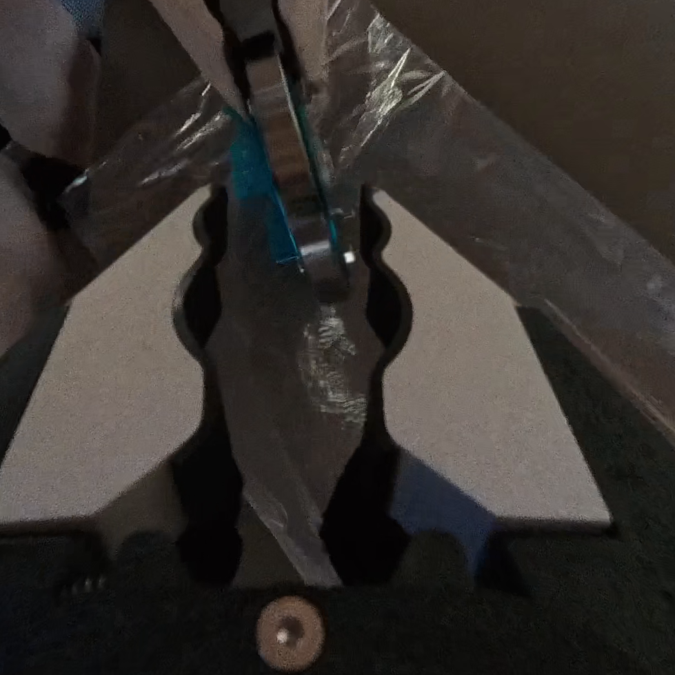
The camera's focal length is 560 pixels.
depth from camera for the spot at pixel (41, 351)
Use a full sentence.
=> From the lens, the spot at pixel (41, 351) is about 84 mm away.
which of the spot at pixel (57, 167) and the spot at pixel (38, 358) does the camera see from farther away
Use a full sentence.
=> Checking the spot at pixel (57, 167) against the spot at pixel (38, 358), the farther from the camera turns out to be the spot at pixel (57, 167).
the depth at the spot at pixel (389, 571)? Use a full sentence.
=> From the lens, the spot at pixel (389, 571) is about 204 mm away.
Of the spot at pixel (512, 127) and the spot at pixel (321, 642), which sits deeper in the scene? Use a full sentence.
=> Depth comparison of the spot at pixel (512, 127) and the spot at pixel (321, 642): the farther is the spot at pixel (512, 127).
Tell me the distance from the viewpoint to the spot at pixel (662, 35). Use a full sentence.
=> The camera sees the spot at pixel (662, 35) at a depth of 231 mm.
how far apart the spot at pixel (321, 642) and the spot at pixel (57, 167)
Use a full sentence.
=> The vector from the spot at pixel (321, 642) to the spot at pixel (57, 167) has a length of 260 mm.
